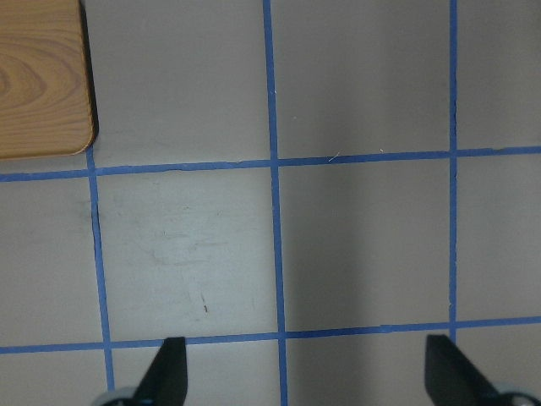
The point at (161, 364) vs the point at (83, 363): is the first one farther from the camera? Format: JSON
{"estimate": false}
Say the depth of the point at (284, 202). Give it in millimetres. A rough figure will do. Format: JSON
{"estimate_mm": 526}
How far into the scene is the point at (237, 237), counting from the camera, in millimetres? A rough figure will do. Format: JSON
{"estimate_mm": 529}
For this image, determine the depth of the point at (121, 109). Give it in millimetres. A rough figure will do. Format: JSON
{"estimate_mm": 509}
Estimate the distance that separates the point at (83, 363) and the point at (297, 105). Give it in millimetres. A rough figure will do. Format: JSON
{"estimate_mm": 459}
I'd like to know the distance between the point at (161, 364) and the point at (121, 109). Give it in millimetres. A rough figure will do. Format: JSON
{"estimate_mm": 452}
